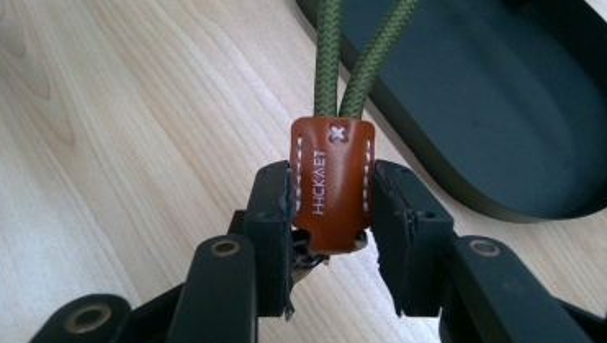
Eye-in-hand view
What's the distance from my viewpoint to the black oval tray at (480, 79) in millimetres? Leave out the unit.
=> 256
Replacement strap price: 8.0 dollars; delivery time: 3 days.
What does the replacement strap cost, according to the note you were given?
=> 8.0 dollars
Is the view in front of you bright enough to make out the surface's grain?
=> Yes, the light is good enough to see the wood-like grain clearly.
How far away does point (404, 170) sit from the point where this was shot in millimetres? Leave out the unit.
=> 100
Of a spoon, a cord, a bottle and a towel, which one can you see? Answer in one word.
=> Cord
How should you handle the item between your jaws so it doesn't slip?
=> Keep a steady, even grip on both sides of it and move slowly.
